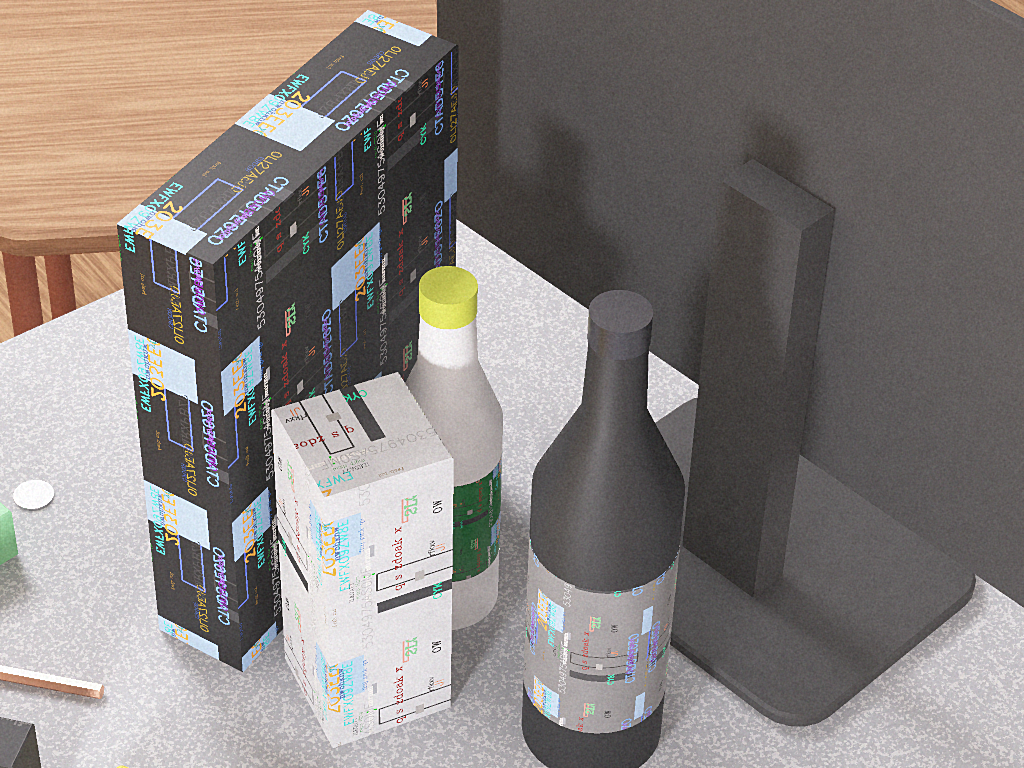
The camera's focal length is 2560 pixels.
How far is the bottle at (603,560) from where the picture was taken in cm? Use a full sentence.
In this image, the depth of the bottle at (603,560) is roughly 125 centimeters.
Which of these is closer to the viewer: the box at (365,556) or the point at (133,442)? Use a full sentence.
In the depth comparison of the box at (365,556) and the point at (133,442), the closer one is the box at (365,556).
is the point at (824,265) closer than 53 centimeters to the camera
no
camera distance: the point at (626,241) less than the point at (576,306)?
yes
Is the coin at (33,495) out past 300 centimeters from the camera?
no
